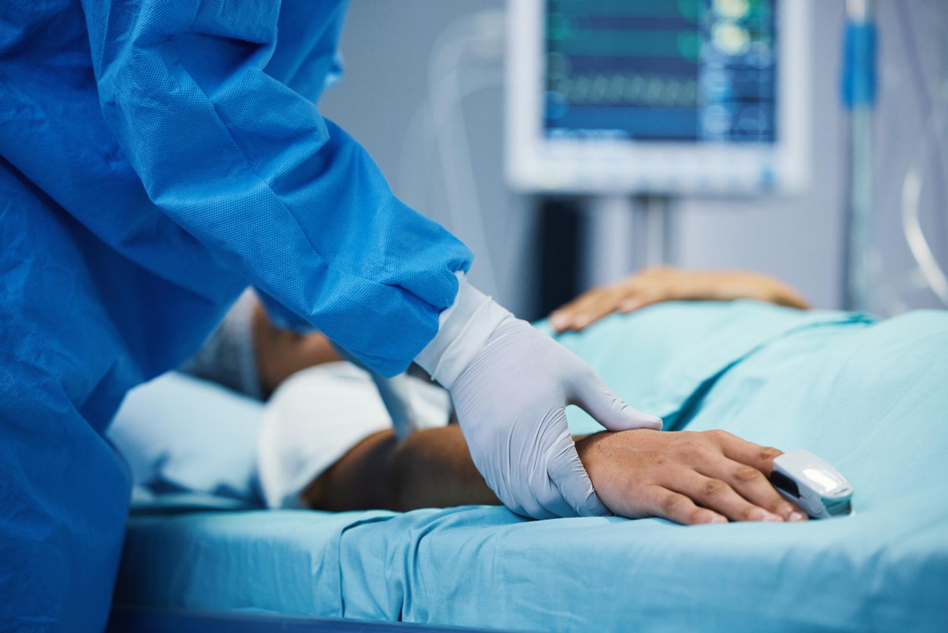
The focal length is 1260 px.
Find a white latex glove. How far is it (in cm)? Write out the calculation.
Position in the image: (521, 406)
Edge pixels: (455, 300), (595, 514)
Size in the image = √((595 - 455)² + (514 - 300)²) = 256 px
Physical size ≈ 17.0 cm
Distance = focal length · physical size / size in the image = 1260 · 17.0 / 256 = 83.7 cm
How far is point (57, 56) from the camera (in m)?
0.887
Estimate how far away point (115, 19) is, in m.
0.818
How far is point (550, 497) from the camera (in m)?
0.819
